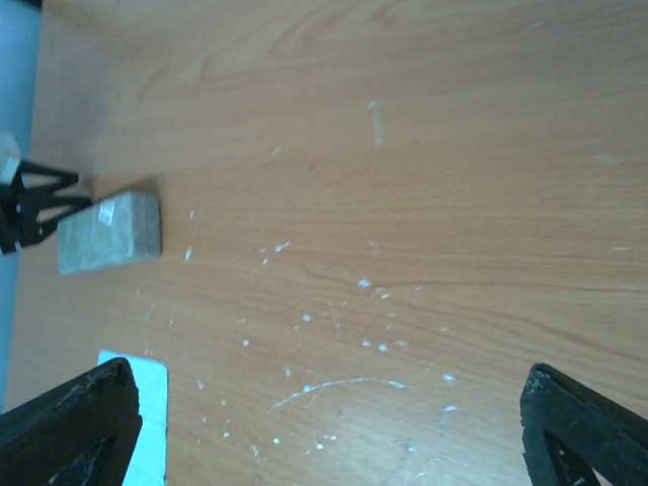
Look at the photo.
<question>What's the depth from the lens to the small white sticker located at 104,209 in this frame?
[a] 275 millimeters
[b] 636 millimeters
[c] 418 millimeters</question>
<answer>[c]</answer>
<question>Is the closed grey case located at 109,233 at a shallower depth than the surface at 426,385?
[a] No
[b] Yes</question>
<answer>[a]</answer>
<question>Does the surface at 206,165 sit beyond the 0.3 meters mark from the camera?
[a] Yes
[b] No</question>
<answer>[a]</answer>
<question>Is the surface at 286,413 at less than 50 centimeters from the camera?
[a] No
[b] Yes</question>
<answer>[b]</answer>
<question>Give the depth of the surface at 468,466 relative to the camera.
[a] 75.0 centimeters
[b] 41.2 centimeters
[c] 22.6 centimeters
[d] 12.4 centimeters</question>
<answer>[c]</answer>
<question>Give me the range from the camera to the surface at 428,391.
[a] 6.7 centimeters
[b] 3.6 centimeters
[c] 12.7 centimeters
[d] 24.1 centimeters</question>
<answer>[d]</answer>
